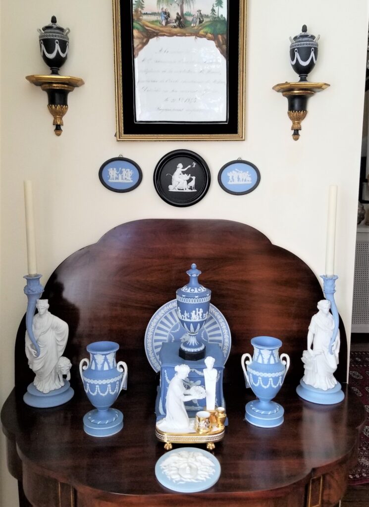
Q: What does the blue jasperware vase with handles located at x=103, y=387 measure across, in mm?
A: 101
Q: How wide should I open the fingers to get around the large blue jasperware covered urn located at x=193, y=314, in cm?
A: 7.7
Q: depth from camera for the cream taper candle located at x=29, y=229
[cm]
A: 184.5
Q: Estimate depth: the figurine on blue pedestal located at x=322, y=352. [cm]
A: 185.9
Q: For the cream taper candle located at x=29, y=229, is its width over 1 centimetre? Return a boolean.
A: true
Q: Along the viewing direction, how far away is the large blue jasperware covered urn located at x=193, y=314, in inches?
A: 71.0
